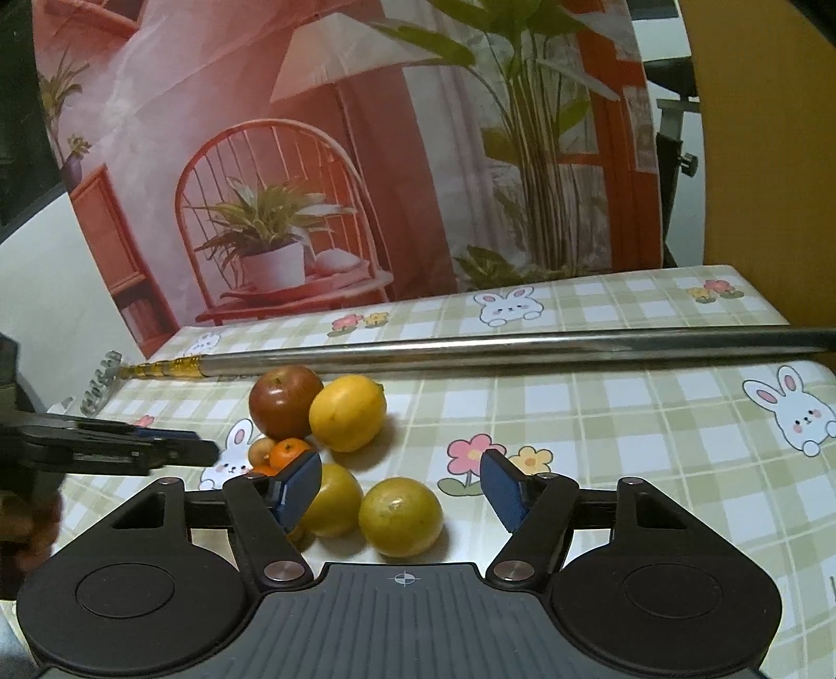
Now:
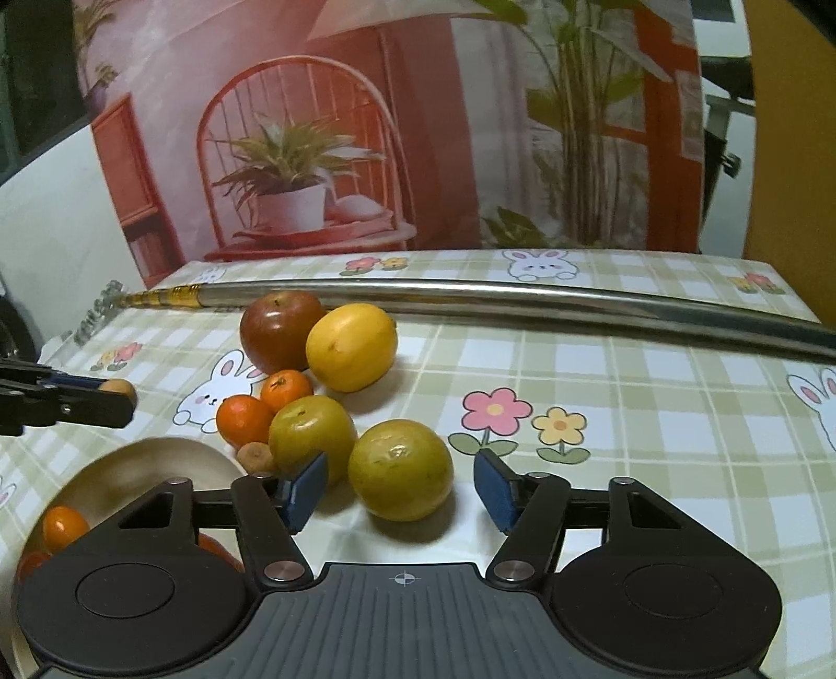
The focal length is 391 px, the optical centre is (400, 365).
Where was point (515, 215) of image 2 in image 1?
[485, 251]
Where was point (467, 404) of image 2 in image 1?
[451, 452]
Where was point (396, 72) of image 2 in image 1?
[357, 128]
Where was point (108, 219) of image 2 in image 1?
[97, 287]
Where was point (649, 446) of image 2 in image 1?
[609, 471]
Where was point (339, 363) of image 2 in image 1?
[339, 430]
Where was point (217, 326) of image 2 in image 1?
[222, 395]
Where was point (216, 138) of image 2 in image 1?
[193, 205]
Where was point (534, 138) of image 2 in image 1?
[494, 175]
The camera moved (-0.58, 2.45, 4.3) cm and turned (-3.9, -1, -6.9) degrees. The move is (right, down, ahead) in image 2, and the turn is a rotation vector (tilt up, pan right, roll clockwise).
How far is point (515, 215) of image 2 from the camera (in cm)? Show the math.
Match in image 1: (485, 251)
Lens distortion: too large to triangulate
Depth: about 58.4 cm
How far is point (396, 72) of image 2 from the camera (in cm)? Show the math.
Match in image 1: (357, 128)
Lens distortion: too large to triangulate
Depth: about 47.5 cm
